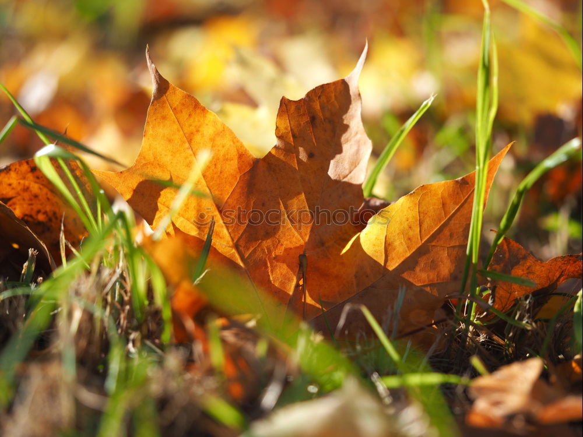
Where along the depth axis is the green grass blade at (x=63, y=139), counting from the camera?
Approximately 9 in.

